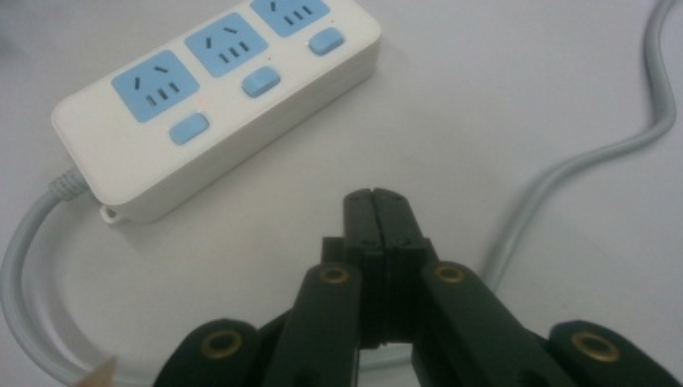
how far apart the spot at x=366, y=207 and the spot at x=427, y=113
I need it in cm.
~12 cm
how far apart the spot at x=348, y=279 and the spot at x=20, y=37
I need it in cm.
~28 cm
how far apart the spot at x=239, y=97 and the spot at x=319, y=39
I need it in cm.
~5 cm
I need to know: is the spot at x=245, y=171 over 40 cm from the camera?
nope
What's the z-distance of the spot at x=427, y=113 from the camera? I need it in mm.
~205 mm
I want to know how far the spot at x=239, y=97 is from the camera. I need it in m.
~0.17 m
